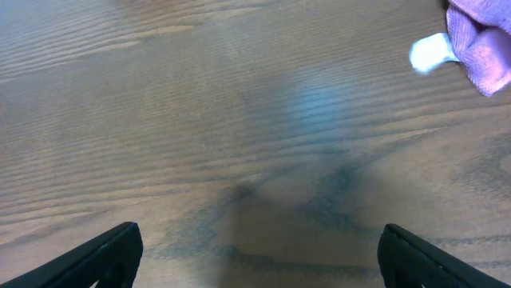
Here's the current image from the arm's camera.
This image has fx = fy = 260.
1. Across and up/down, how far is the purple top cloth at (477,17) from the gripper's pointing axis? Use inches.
right 7, up 3
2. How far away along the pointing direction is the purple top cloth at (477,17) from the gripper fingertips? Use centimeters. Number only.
16
